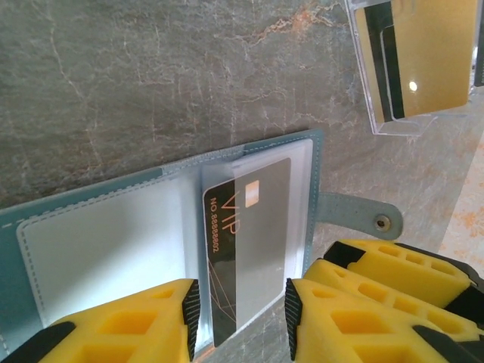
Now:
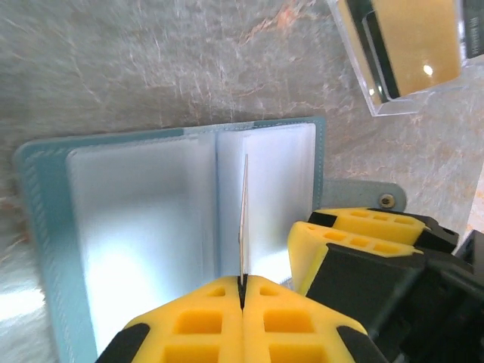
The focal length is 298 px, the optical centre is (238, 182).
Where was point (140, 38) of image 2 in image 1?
[137, 24]
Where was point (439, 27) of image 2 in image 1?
[456, 51]
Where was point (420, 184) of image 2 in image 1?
[407, 204]
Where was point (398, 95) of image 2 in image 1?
[403, 116]
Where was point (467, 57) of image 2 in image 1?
[474, 84]
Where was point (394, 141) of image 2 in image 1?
[389, 160]
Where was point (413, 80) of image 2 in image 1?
[419, 102]
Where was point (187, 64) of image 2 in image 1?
[190, 61]
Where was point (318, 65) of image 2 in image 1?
[327, 76]
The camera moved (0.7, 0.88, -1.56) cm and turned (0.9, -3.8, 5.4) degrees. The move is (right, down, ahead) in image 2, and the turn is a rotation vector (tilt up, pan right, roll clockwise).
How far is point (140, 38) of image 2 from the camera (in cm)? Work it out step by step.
Match in image 1: (137, 24)
Lens distortion: small
Corrected for the turn = (137, 24) rotated by (-0.9, 3.8, -5.4) degrees = (146, 42)
Shift in x = 146 - 140 = 6 px, too small to triangulate
Depth ≈ 11.0 cm
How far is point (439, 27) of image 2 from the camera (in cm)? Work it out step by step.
Match in image 1: (456, 51)
Lens distortion: small
Corrected for the turn = (456, 51) rotated by (-0.9, 3.8, -5.4) degrees = (472, 28)
Shift in x = 472 - 439 = 33 px
Pixels from centre = 472 - 238 = 234 px
Depth = (focal length * move right - pixels from centre * move ahead) / shift = (298 * 0.7 - 234 * (-1.56)) / 33 = (208.6 - (-365.04)) / 33 = 573.64 / 33 = 17.4 cm
